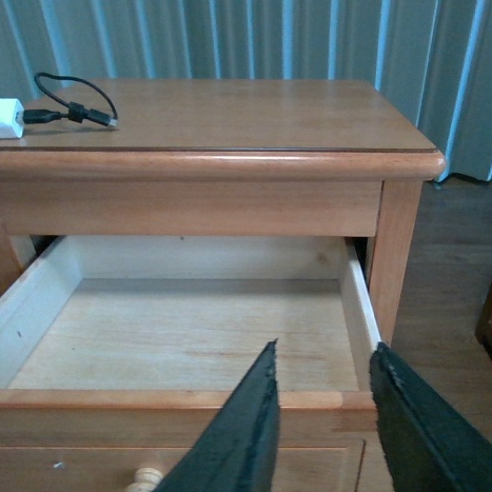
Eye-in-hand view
Q: Find how much the round pale knob is above or below the end effector axis, per the wrist camera. Report lengths in cm. Tell me briefly.
A: Target offset 19.8 cm down.
Q: How far forward until the jaws are level with the drawer @ <114, 350>, in cm? Tell me briefly.
A: Approximately 25.4 cm.
Q: Work out how far left or right the drawer @ <114, 350> is from the claw. Report lengths in cm. Tell me briefly.
A: That's 18.5 cm left.
Q: If we only count the gripper's forward direction, how far is the round pale knob from the fingertips, in cm? Tell me briefly.
A: Looks like 9.2 cm.
